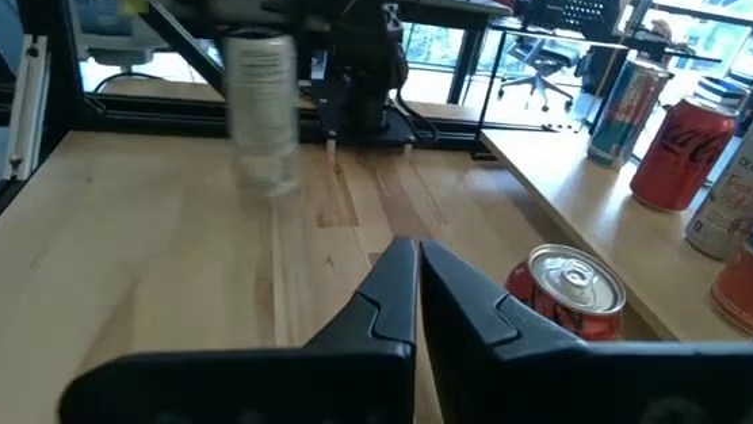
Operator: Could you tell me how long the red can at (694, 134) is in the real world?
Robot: 12.3 cm
